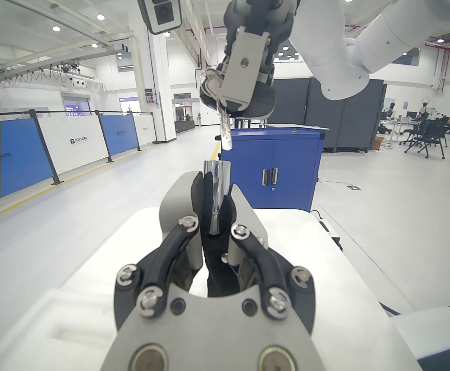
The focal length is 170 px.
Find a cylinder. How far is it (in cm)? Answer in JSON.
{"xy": [220, 169], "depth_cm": 10.8}
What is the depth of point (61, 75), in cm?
458.1
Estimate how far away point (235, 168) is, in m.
1.086
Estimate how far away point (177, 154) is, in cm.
447.0
